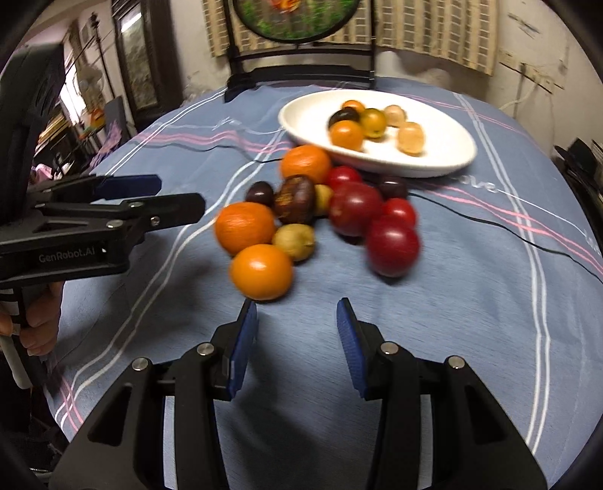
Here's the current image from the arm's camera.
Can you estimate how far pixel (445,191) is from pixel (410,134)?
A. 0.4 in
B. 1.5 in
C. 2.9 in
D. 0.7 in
C
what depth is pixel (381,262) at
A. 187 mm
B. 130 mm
B
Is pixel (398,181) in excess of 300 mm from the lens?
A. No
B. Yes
A
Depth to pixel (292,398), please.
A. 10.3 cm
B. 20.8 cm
A
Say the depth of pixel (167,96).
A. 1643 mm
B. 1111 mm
B
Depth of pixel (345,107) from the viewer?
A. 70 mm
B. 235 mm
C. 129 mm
B
